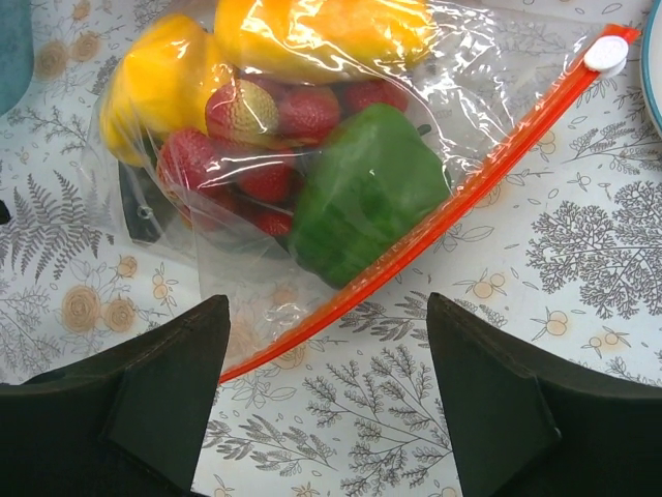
To close up the packing gap between the gripper and the zip strip, which direction should the zip strip be pushed, as seen from the camera, left or right?
Answer:
left
Suppose the image is rotated so its left edge becomes the top edge. Would the zip strip be below or above the green pepper at [375, 181]?
Answer:
below
